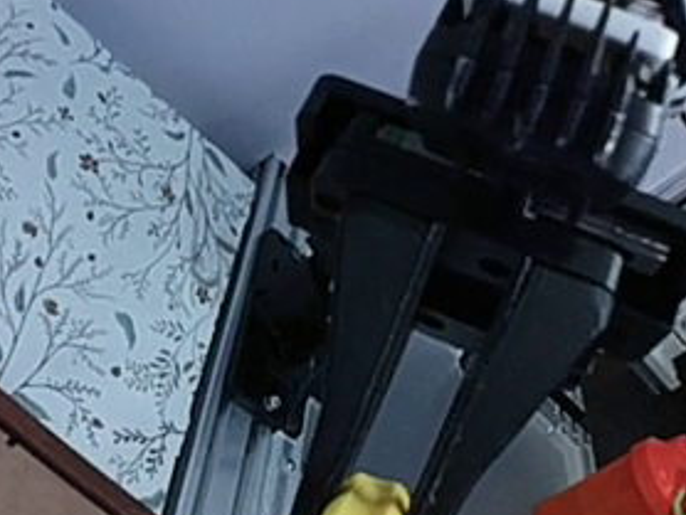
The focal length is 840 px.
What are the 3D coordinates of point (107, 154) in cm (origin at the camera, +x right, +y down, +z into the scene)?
(-18.0, -7.8, 62.3)

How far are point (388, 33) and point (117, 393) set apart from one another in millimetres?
402

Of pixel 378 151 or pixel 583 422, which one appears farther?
pixel 583 422

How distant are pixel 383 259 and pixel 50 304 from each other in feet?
1.212

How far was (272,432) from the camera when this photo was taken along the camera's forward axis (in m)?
0.592

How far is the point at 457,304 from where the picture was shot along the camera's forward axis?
0.710ft

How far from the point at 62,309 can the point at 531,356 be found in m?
0.393

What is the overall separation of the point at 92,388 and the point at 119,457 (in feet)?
0.149

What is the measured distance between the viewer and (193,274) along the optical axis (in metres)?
0.626

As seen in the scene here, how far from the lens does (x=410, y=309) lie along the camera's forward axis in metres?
0.177

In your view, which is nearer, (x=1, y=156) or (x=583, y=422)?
(x=1, y=156)

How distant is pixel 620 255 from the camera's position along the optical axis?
0.186 m

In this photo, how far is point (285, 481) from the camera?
0.572 metres

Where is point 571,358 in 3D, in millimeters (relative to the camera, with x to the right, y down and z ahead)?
(47, 21, 171)

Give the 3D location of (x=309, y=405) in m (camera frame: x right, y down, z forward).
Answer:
(-0.025, 0.112, 0.632)

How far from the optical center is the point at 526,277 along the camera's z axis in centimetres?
17.3

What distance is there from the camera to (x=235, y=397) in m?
0.582

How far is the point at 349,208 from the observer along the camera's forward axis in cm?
18.0

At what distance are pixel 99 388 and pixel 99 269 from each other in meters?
0.093

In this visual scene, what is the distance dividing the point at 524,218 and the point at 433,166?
0.023 metres

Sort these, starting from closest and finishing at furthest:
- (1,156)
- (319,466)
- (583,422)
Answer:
(319,466) < (1,156) < (583,422)

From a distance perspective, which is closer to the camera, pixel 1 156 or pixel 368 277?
pixel 368 277

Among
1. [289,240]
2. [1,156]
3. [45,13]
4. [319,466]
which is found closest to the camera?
[319,466]
